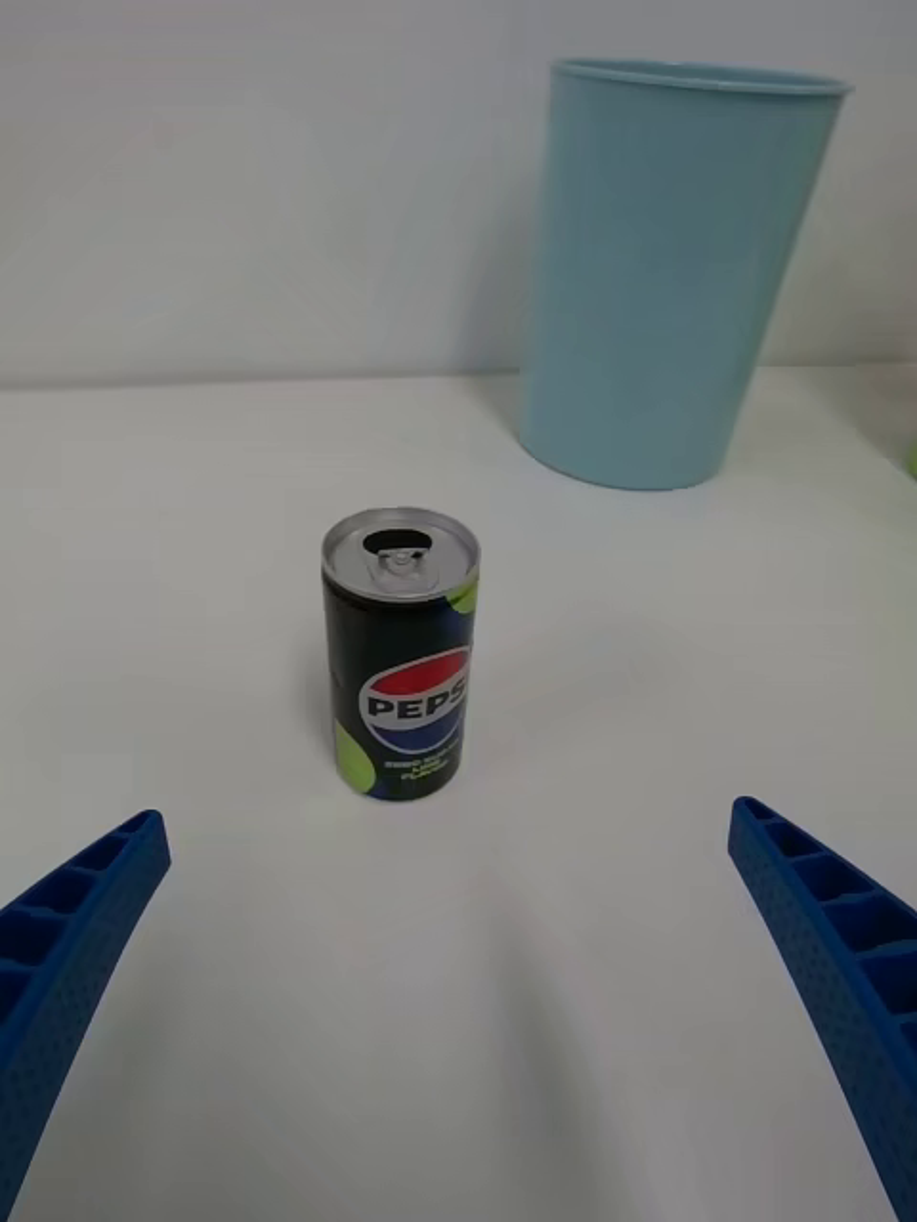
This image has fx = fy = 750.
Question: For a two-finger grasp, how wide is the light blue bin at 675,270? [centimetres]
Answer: around 14.5 cm

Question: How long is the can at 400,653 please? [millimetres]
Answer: around 109 mm

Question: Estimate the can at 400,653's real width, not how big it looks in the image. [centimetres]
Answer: around 4.9 cm

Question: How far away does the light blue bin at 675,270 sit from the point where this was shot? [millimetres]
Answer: around 403 mm

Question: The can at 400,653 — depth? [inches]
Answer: around 9.3 in

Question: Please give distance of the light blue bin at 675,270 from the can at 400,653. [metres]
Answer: around 0.292 m

